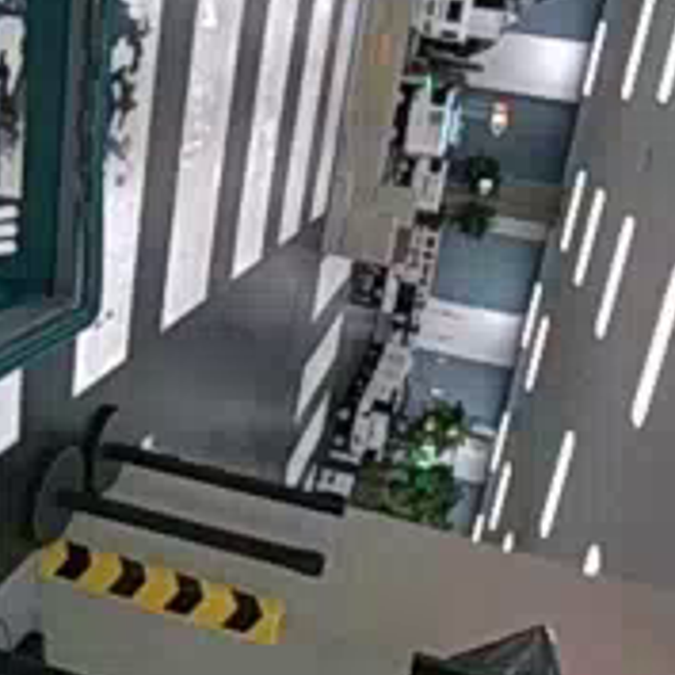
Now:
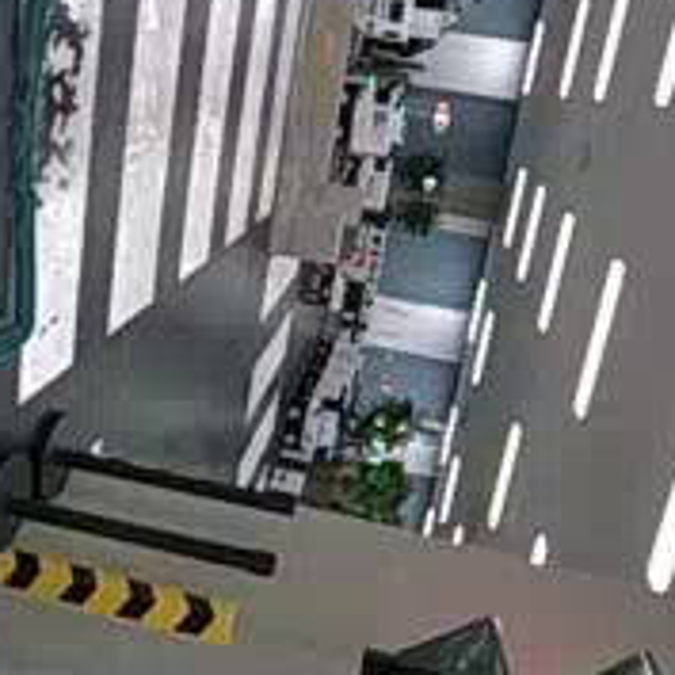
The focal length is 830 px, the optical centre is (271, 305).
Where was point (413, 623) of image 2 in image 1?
[464, 629]
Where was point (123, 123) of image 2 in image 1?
[180, 121]
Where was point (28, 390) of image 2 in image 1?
[83, 383]
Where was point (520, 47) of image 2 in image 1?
[581, 47]
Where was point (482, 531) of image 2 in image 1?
[533, 539]
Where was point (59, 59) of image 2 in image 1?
[118, 55]
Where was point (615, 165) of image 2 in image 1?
out of view
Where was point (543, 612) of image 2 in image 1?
[596, 622]
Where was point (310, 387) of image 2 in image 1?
[360, 388]
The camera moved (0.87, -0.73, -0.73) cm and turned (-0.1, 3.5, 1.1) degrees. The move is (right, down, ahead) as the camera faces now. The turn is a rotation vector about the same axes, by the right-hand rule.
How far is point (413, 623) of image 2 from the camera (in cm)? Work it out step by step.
Same point in image 1: (464, 629)
Lens distortion: small
With the camera's turn undone = (464, 629) rotated by (0.1, -3.5, -1.1) degrees = (417, 620)
Disparity in x = 417 - 413 = 4 px, too small to triangulate
Depth ≈ 263.5 cm
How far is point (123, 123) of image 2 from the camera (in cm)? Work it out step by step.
Same point in image 1: (180, 121)
Lens distortion: small
With the camera's turn undone = (180, 121) rotated by (0.1, -3.5, -1.1) degrees = (125, 120)
Disparity in y = 120 - 123 = -3 px, too small to triangulate
Depth ≈ 303.5 cm
